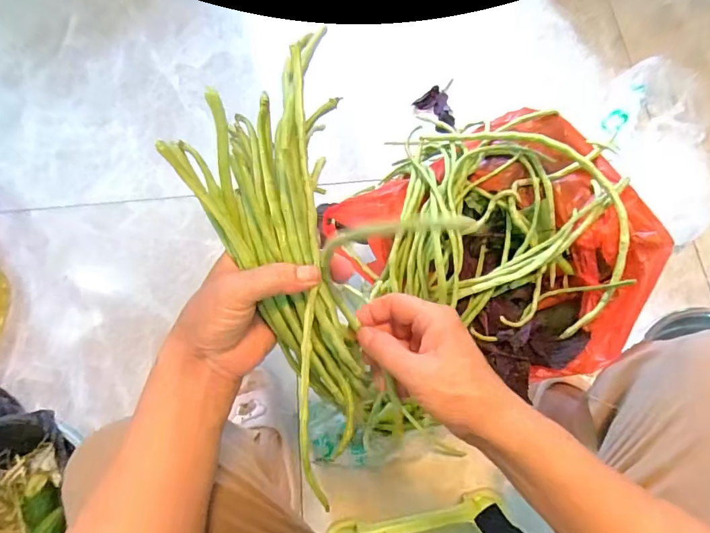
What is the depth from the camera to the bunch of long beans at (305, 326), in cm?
31.7
